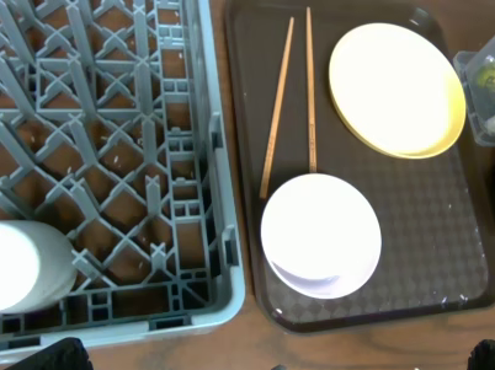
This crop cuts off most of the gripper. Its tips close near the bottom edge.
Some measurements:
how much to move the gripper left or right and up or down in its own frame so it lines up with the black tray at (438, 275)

Go 18.5 cm right and 18.0 cm down.

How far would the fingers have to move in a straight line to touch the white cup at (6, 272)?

I'd put it at 22.8 cm.

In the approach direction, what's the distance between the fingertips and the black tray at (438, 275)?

30.6 cm along the approach axis.

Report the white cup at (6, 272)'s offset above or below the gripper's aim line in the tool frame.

It's 6.7 cm down in the gripper's frame.

